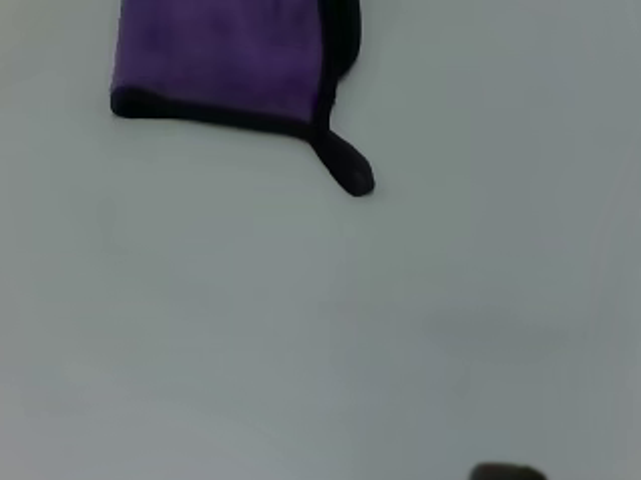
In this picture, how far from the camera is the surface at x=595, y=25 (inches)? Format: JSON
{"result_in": 25.0}
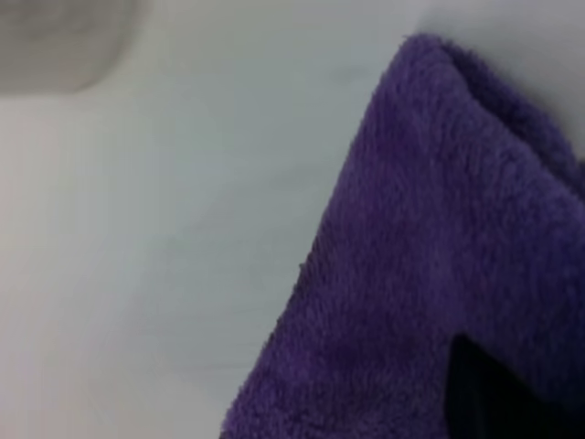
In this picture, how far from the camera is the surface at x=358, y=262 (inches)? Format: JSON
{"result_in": 5.3}
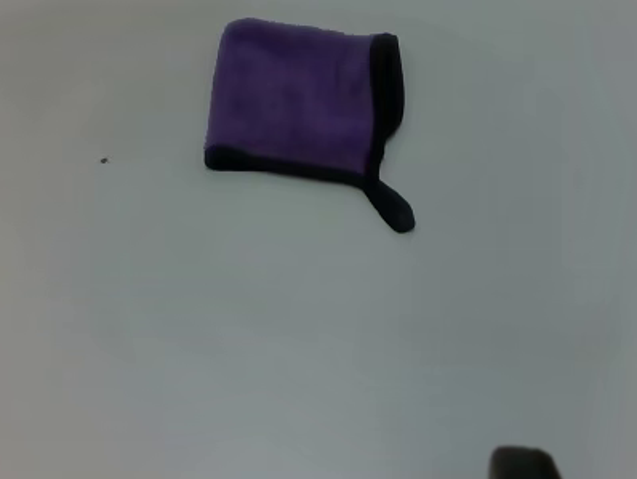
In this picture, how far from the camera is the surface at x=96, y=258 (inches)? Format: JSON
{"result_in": 22.3}
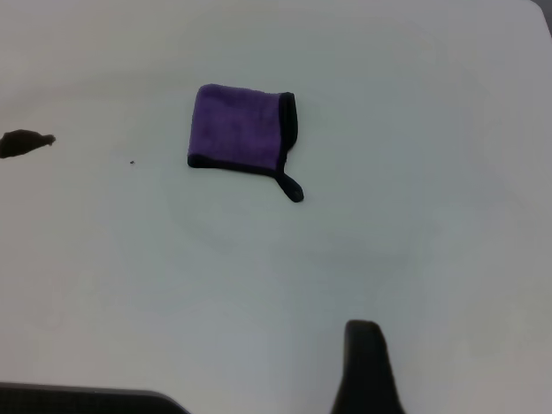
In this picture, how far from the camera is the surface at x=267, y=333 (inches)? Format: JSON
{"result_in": 19.4}
